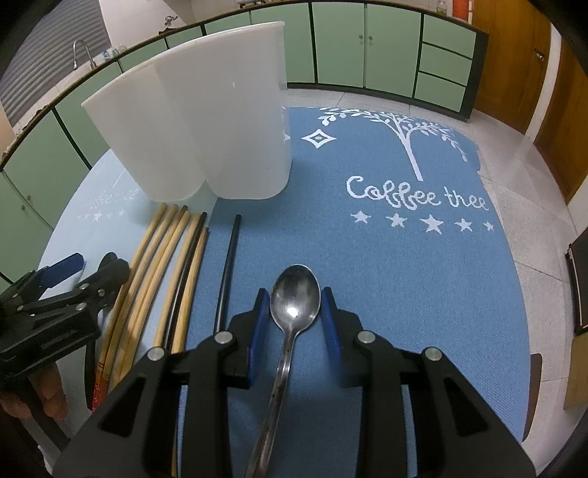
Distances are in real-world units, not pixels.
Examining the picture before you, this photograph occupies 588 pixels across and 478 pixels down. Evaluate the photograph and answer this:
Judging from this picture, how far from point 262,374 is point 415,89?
1.77 m

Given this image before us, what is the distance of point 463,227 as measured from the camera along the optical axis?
0.454ft

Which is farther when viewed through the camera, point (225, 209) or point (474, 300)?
point (225, 209)

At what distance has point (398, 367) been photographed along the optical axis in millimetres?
60

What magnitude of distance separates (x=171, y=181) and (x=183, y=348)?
12.8cm

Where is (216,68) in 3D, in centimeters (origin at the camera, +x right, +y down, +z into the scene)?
(-3.7, -8.2, 7.9)

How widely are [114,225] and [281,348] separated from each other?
0.20m

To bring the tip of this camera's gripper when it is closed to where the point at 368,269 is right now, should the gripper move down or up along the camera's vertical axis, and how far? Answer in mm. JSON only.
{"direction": "up", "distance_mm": 19}

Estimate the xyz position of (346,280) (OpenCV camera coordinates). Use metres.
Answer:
(0.030, 0.024, 0.130)

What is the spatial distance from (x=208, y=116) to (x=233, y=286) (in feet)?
0.34

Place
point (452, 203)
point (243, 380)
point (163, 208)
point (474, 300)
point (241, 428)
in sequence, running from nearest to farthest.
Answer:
point (243, 380), point (241, 428), point (474, 300), point (452, 203), point (163, 208)

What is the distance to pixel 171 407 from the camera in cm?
5.0

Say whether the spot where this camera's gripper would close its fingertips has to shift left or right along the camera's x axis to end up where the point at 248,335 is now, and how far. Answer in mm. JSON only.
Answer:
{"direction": "left", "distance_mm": 19}

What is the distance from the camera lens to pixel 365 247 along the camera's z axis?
0.459 feet

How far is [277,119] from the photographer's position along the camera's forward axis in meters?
0.12

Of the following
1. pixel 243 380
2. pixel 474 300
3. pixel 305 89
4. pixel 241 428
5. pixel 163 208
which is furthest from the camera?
pixel 305 89

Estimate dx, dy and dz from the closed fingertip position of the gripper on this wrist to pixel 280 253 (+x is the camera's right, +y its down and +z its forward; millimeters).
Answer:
(-10, -28, 15)

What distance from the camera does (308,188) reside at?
6.73 inches

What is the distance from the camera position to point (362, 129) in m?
0.21

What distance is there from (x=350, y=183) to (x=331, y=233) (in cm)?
5.0

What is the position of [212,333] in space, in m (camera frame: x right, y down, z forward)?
(-0.049, 0.055, 0.119)

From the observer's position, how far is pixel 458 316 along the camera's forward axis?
0.11 meters

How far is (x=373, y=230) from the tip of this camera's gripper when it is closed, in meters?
0.07

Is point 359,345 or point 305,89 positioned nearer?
point 359,345

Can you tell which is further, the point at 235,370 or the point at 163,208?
the point at 163,208

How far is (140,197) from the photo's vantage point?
19.4cm
